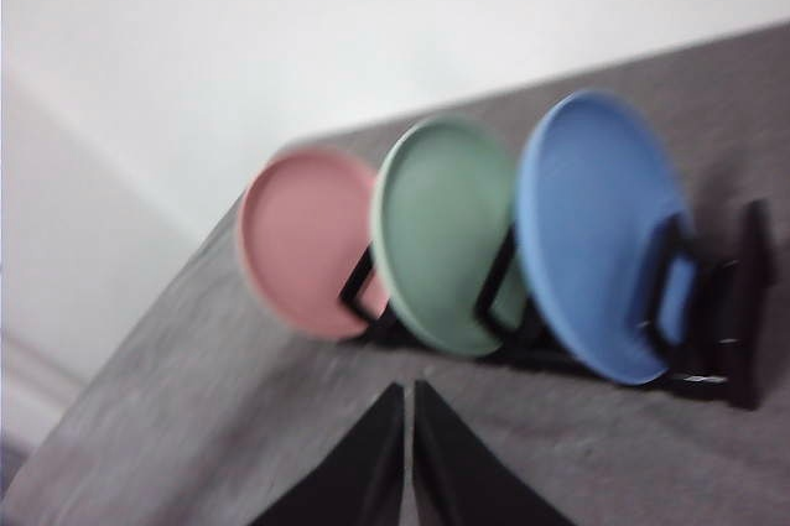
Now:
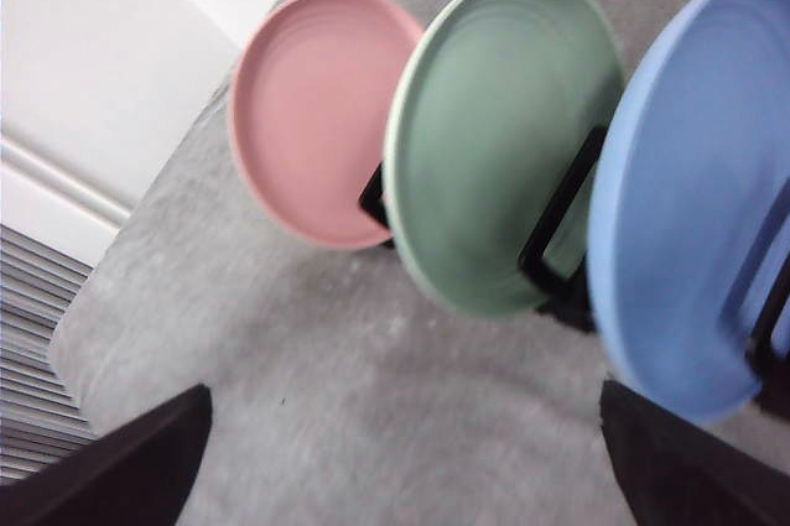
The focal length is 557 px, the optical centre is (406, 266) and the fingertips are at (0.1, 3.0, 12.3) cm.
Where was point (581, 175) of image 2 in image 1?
[510, 252]
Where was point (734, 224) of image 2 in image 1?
[619, 258]
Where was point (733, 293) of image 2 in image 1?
[630, 306]
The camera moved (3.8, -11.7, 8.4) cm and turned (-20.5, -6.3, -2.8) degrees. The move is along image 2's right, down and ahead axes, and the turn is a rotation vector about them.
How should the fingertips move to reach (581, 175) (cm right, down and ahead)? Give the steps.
Same point in image 1: (510, 252)
Lens distortion: small
Without the rotation = (510, 252) rotated by (20.5, 6.3, 2.8) degrees = (592, 45)
Shift in y = 45 - 175 = -130 px
Pixels from centre = 45 - 266 = -221 px
Depth = (focal length * move down - pixels from centre * move ahead) / shift = (557 * (-11.7) - (-221) * 8.4) / (-130) = (-6516.9 - (-1856.4)) / (-130) = -4660.5 / (-130) = 35.9 cm
Right of the camera = (x - centre x) * depth / focal length = (581 - 406) * 35.9 / 557 = 11.3 cm
Down from the camera = (y - centre y) * depth / focal length = (175 - 266) * 35.9 / 557 = -5.9 cm
From the fingertips = (right, down, depth) - fingertips = (11.3, -5.9, 35.9) - (0.1, 3.0, 12.3) = (11.2, -8.9, 23.6) cm
Would closing now pinch that exact spot? no
